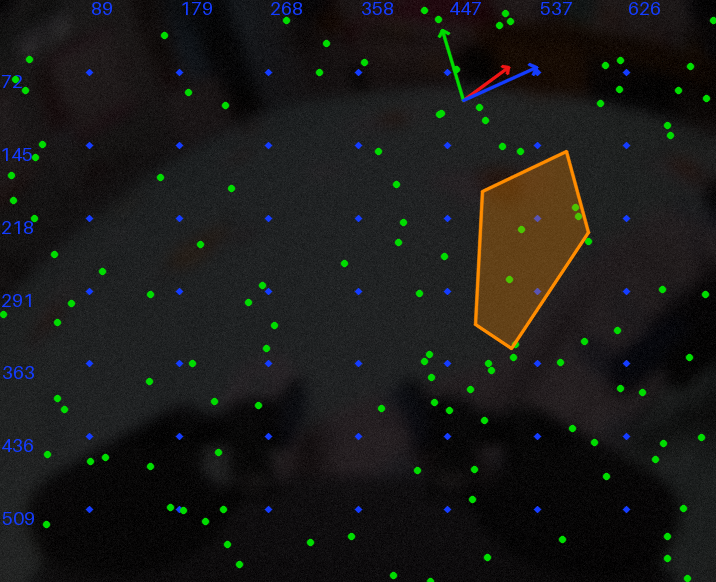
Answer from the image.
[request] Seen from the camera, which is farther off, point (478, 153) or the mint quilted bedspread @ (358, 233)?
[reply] Point (478, 153).
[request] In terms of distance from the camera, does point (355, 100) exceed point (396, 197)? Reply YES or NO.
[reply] YES.
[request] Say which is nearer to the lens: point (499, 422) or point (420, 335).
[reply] Point (499, 422).
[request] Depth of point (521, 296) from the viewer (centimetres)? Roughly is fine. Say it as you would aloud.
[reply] Twenty centimetres.
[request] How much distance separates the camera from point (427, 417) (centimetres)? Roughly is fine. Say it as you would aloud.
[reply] Eleven centimetres.
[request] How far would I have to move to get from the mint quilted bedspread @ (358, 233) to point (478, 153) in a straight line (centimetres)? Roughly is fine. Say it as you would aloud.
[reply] Twenty-three centimetres.
